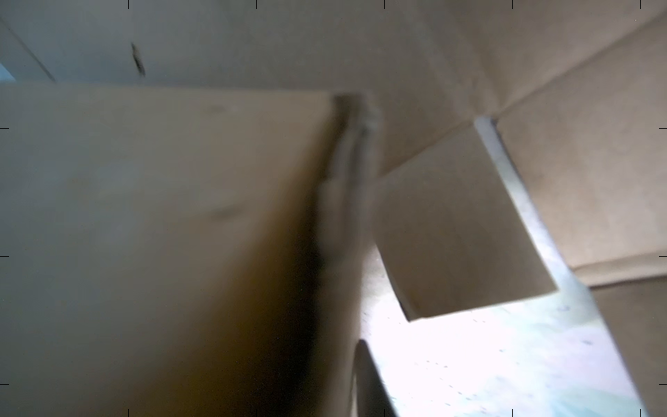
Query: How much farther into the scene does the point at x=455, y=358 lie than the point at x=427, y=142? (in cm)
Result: 4.6 cm
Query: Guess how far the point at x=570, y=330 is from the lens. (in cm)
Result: 8.7 cm
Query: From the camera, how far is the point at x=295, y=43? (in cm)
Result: 8.1 cm
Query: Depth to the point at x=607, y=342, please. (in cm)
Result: 8.3 cm
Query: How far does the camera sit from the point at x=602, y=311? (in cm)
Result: 7.7 cm
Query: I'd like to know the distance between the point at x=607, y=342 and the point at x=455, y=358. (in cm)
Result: 5.9 cm
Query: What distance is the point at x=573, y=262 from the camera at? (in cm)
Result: 7.5 cm
